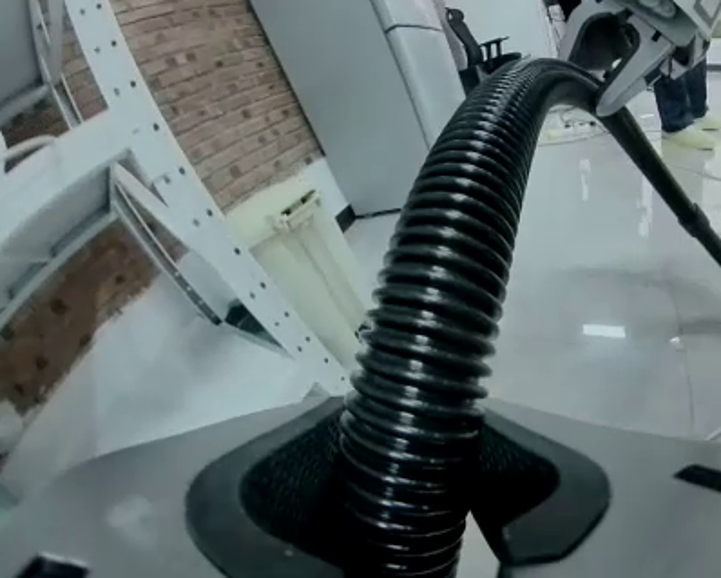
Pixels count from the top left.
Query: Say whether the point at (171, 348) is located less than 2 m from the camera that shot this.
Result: Yes
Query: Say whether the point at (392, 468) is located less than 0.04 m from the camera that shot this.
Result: No
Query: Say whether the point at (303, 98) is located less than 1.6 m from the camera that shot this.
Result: Yes
